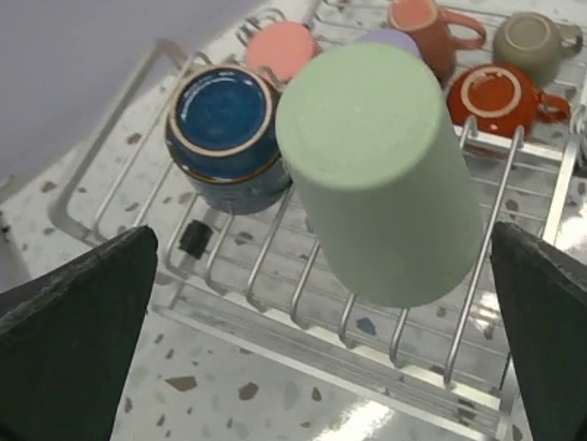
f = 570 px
**Question:** A gripper starting at the camera moves straight at a fixed speed. Which of the mint-green cup seen at (366, 138) or the beige cup seen at (529, 43) takes more time to reach? Answer in JSON.
**Answer:** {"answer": "the beige cup"}

**Question:** If both were identical tools, which would look larger to this wrist camera, the mint-green cup seen at (366, 138) or the beige cup seen at (529, 43)? Answer in JSON.
**Answer:** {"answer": "the mint-green cup"}

**Question:** If a gripper meant to grasp the leftmost of the mint-green cup seen at (366, 138) or the beige cup seen at (529, 43) in the image slipped onto the other one, which did it end up grasping? Answer in JSON.
**Answer:** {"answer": "the beige cup"}

**Question:** Which of the beige cup seen at (529, 43) or the mint-green cup seen at (366, 138) survives longer if the picture is cropped downward from its top? Answer in JSON.
**Answer:** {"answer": "the mint-green cup"}

**Question:** If tape were laid horizontally from the left edge of the picture, which would it reach only using more tape, the mint-green cup seen at (366, 138) or the beige cup seen at (529, 43)? Answer in JSON.
**Answer:** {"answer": "the beige cup"}

**Question:** Suppose the image is rotated 180 degrees. Which of the beige cup seen at (529, 43) or the mint-green cup seen at (366, 138) would end up nearer the bottom edge? Answer in JSON.
**Answer:** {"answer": "the beige cup"}

